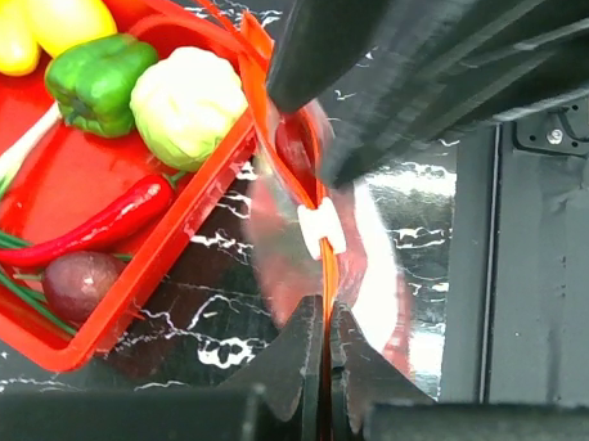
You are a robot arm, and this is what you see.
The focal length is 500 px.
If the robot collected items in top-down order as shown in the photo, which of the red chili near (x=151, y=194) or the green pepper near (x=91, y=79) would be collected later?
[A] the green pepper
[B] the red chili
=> [B]
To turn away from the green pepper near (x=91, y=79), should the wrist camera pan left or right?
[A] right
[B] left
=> [A]
